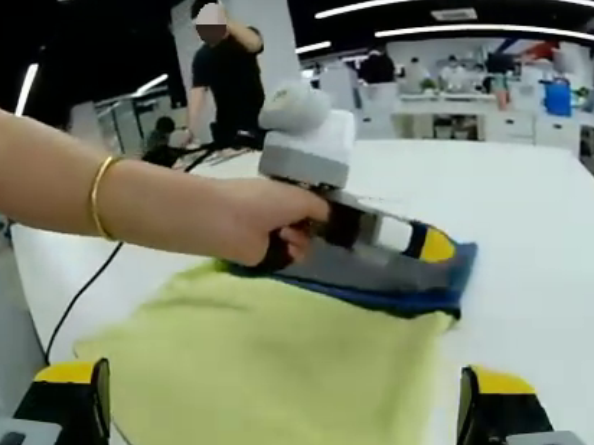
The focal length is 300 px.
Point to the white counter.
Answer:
[581, 287]

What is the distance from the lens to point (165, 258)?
479 millimetres

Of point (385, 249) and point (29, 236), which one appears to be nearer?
point (385, 249)

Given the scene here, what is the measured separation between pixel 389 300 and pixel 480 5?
19.749 feet

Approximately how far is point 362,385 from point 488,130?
7.671 ft

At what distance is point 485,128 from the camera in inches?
75.36

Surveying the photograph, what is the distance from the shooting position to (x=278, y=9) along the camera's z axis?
2968mm

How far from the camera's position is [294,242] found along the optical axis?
0.761ft

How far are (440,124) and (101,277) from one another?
4722 mm

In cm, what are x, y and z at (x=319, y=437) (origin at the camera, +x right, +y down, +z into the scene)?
(1.8, 15.0, 17.6)

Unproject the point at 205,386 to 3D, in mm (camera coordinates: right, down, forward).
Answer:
(-79, 145, 233)

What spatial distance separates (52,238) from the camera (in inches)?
29.37

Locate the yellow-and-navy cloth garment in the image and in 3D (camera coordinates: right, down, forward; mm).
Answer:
(278, 388), at (-13, 135, 223)

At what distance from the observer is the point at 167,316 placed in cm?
33.1

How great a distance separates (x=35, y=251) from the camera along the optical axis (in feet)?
2.19

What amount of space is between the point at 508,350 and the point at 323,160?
220 mm

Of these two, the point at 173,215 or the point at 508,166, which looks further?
the point at 508,166

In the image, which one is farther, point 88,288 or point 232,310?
point 88,288

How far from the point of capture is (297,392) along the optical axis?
21.7 cm
